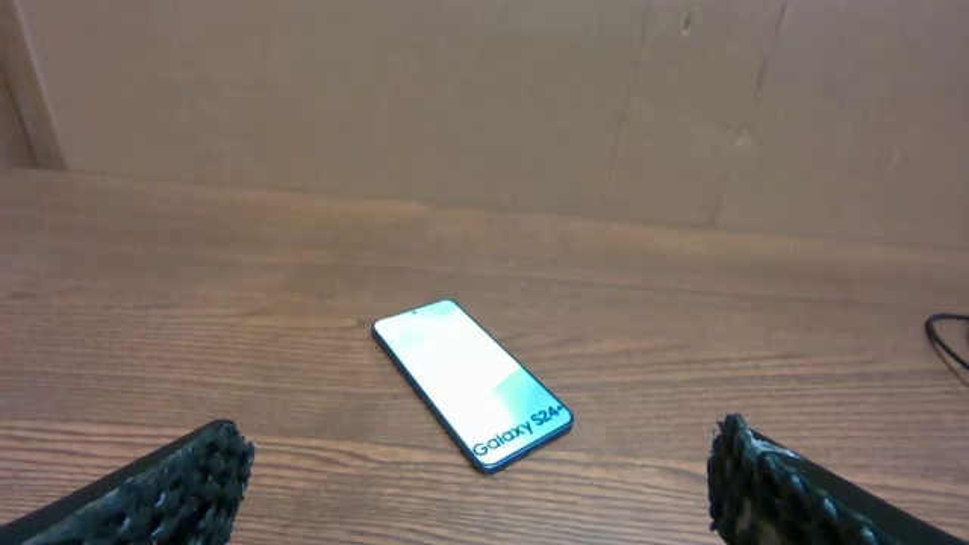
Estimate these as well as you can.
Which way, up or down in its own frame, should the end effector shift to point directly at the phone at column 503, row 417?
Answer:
down
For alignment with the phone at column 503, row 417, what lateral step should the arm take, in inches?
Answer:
0.4 in to the right
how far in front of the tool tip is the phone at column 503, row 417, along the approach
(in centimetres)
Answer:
17.0 cm
